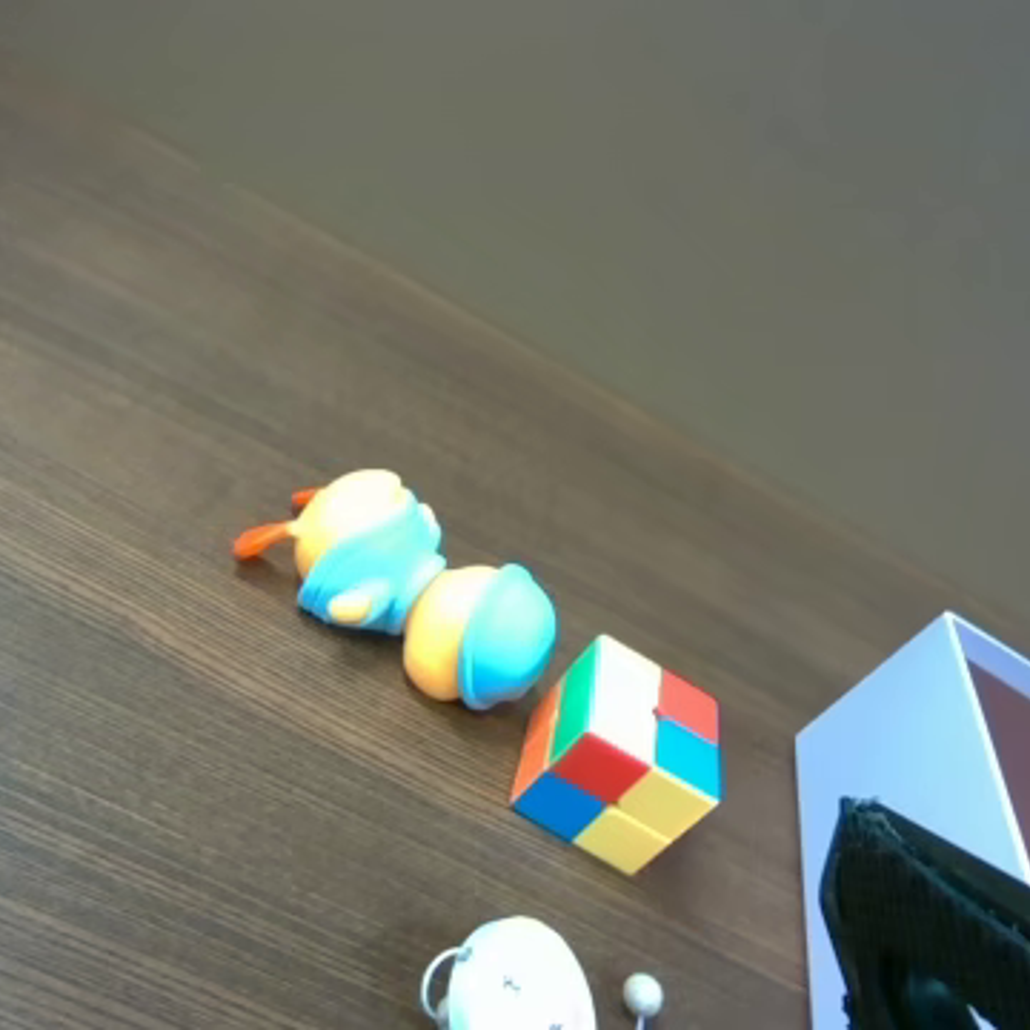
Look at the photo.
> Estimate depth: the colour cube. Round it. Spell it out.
Thirty centimetres.
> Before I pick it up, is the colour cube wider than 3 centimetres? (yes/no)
Yes.
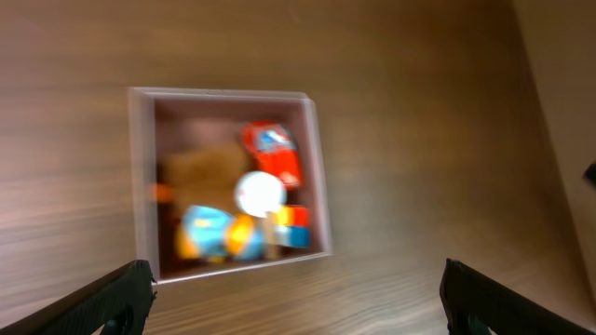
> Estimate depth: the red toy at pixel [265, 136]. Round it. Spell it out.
Thirty-nine centimetres.
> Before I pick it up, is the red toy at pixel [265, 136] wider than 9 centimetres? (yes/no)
No.
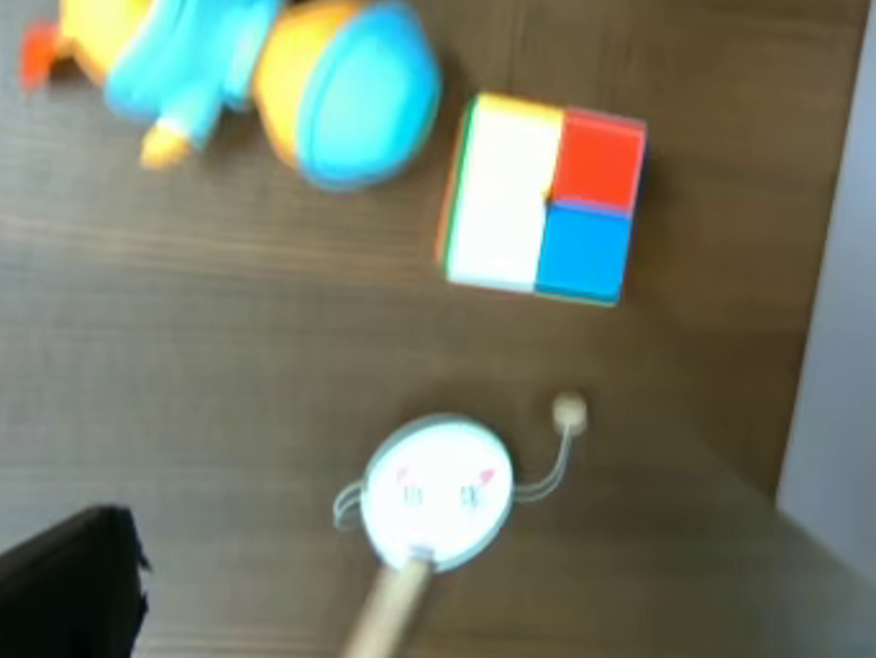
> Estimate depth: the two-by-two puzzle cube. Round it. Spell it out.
Twenty-three centimetres.
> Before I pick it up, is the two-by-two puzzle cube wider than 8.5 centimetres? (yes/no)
No.
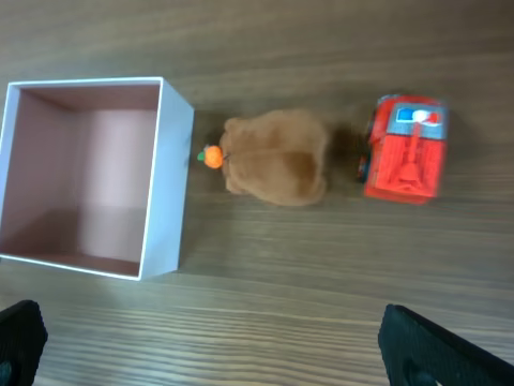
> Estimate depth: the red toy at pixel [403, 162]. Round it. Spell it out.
Twenty-nine centimetres.
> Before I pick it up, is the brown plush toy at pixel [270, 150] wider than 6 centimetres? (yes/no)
Yes.
